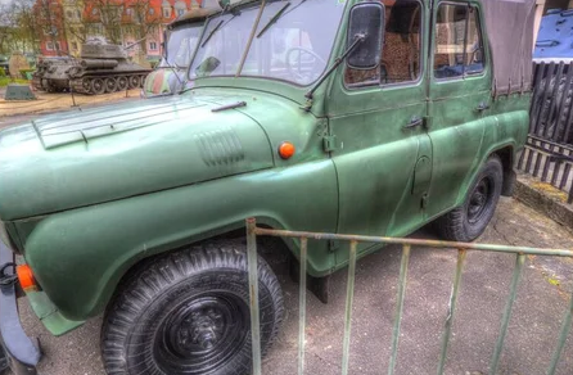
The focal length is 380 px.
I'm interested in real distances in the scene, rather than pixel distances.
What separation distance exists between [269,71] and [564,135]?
4.07m

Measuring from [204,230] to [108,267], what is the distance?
1.46ft

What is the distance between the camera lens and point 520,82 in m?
3.56

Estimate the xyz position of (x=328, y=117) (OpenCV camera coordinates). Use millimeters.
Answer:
(231, -394, 2143)

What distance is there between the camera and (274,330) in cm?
214

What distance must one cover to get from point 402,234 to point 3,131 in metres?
2.66

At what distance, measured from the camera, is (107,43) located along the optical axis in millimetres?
19401

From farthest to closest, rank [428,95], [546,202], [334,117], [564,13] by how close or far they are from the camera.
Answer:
[564,13] > [546,202] > [428,95] > [334,117]

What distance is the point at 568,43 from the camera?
726cm

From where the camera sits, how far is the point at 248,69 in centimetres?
259

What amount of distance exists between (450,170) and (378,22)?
139 cm

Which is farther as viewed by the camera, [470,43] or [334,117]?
[470,43]

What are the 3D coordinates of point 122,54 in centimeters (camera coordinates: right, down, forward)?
(-845, -684, 1901)

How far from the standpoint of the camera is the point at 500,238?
153 inches

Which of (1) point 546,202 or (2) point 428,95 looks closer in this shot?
(2) point 428,95

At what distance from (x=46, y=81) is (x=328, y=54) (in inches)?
761

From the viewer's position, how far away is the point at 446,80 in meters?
2.78

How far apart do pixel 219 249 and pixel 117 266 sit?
0.49 m

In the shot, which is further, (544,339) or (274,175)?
(544,339)

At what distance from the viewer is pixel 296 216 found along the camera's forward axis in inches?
81.5

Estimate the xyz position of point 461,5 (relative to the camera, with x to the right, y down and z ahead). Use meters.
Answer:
(1.27, -1.32, 2.82)

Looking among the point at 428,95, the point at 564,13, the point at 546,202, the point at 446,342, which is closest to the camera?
the point at 446,342

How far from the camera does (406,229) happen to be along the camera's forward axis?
2.79 meters
